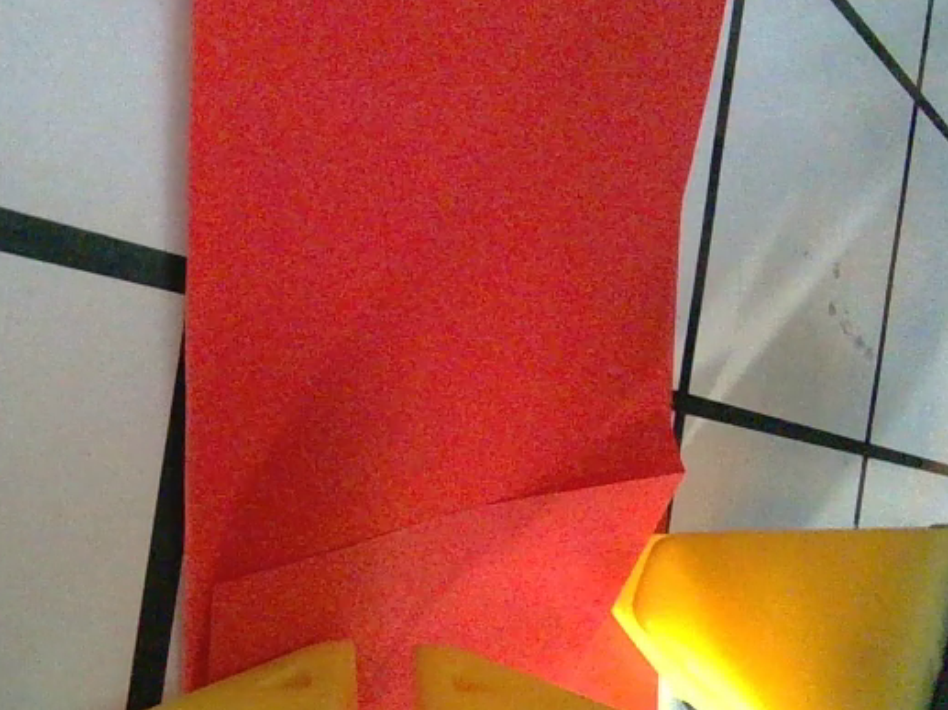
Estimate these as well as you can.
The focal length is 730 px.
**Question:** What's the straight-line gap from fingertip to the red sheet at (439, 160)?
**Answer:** Looks like 6.8 cm.

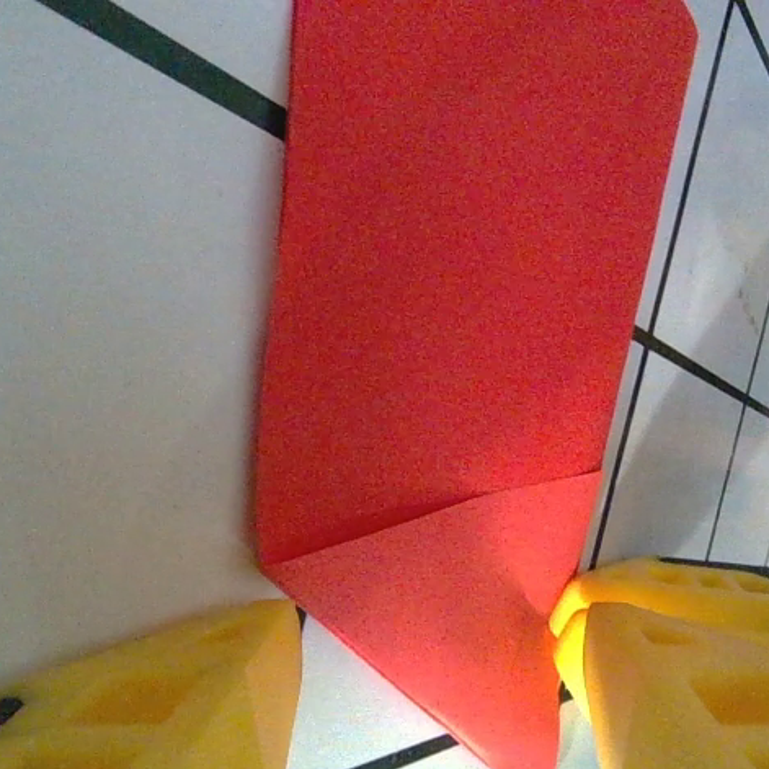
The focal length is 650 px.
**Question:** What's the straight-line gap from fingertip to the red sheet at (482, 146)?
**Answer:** Looks like 7.8 cm.

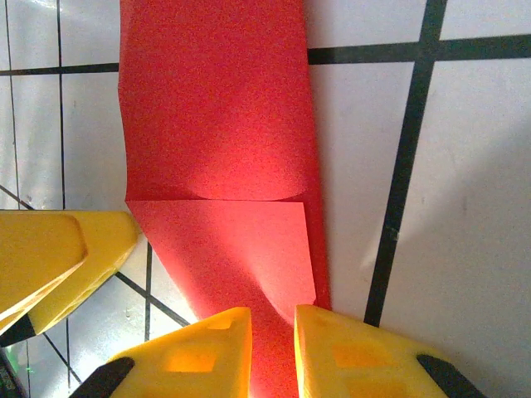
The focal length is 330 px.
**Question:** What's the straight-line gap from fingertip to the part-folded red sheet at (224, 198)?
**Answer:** Looks like 4.2 cm.

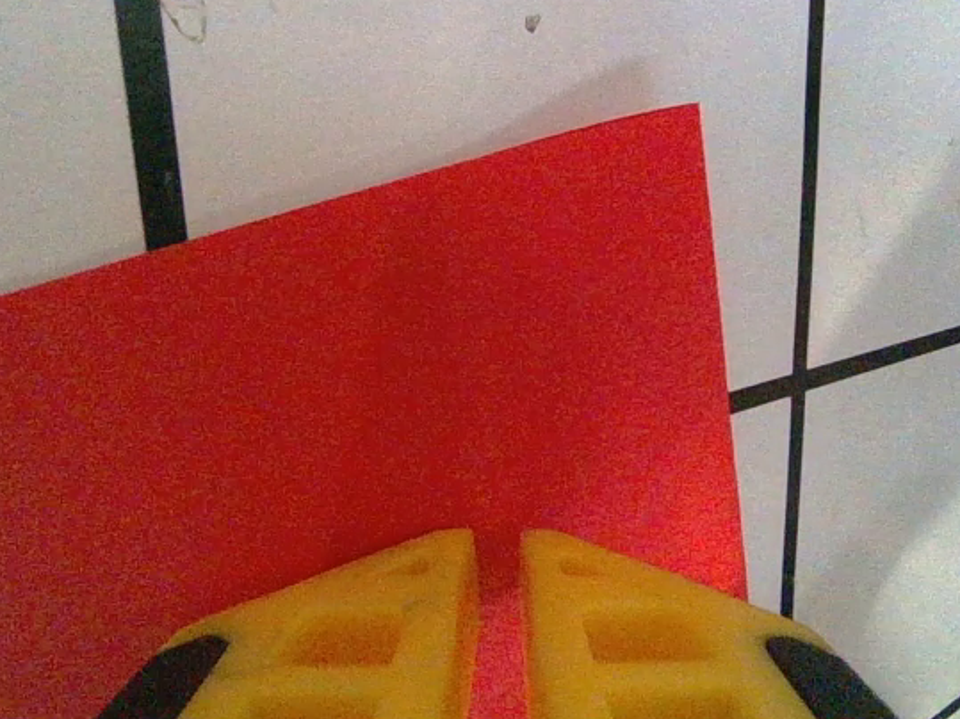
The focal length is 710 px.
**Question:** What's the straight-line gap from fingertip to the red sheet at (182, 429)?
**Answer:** Looks like 4.5 cm.

